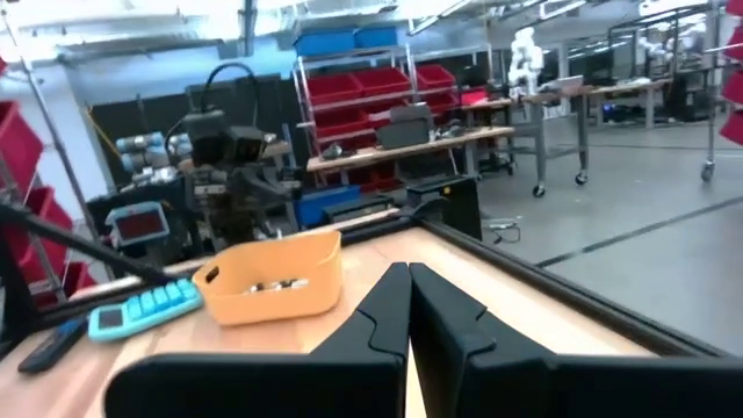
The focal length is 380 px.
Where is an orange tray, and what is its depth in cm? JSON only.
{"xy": [297, 260], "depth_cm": 59.7}
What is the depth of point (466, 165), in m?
3.19
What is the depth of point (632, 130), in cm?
518.1
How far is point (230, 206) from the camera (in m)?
0.55
